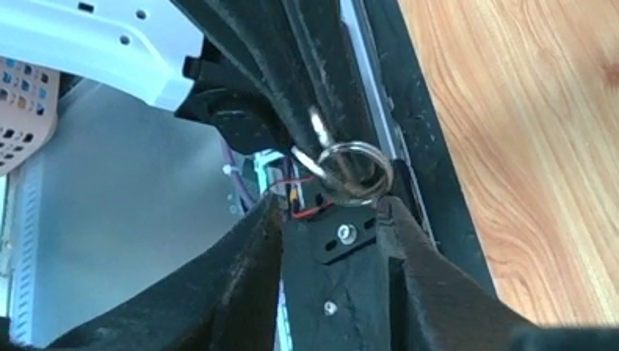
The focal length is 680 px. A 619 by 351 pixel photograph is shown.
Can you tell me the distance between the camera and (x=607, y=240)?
35.7cm

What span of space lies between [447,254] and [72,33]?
0.264 meters

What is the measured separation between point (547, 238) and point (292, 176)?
8.82 inches

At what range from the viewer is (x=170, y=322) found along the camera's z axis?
8.2 cm

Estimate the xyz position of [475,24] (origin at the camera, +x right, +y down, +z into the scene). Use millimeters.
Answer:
(118, -107, 463)

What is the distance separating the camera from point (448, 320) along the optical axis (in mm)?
81

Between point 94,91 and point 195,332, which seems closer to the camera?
point 195,332

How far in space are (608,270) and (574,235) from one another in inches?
1.07

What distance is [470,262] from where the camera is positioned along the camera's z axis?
1.382 ft

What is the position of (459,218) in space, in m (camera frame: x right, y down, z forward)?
(0.099, 0.028, 0.438)

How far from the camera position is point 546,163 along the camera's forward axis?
395mm

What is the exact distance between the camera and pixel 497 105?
43.0 cm

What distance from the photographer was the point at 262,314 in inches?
4.46

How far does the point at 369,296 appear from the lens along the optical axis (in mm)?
451

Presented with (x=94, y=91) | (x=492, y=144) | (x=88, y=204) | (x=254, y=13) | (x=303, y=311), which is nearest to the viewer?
(x=254, y=13)

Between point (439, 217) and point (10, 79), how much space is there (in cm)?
56.6

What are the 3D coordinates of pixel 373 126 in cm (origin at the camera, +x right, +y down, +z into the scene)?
(4.9, -3.7, 49.7)

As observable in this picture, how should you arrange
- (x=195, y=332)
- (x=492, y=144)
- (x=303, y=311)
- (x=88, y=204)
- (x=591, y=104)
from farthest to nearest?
(x=88, y=204), (x=303, y=311), (x=492, y=144), (x=591, y=104), (x=195, y=332)

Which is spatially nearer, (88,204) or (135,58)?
(135,58)

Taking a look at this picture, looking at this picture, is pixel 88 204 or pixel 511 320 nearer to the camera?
pixel 511 320

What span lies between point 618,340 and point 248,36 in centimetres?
11.2

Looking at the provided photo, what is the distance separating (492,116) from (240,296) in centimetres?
36.4

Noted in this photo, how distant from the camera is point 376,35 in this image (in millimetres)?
531
